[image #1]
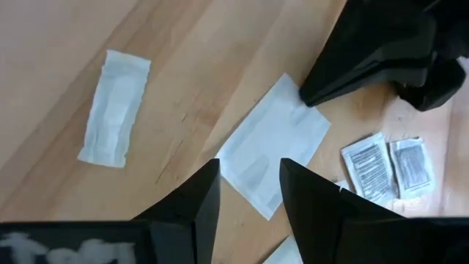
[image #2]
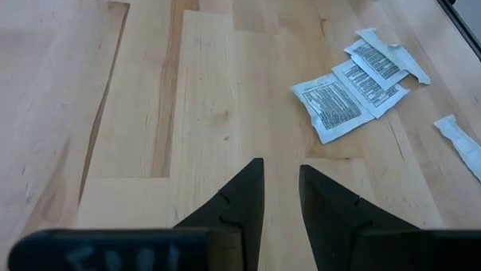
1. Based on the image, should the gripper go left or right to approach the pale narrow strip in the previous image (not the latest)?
left
